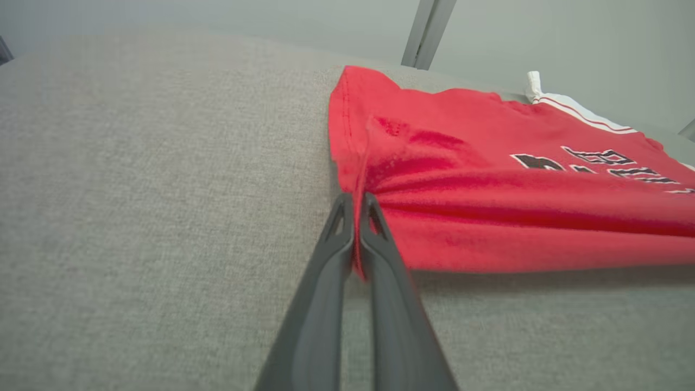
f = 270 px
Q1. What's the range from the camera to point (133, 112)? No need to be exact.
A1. 8 inches

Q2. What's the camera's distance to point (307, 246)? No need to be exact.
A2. 6 inches

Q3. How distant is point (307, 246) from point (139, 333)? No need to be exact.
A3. 3 inches

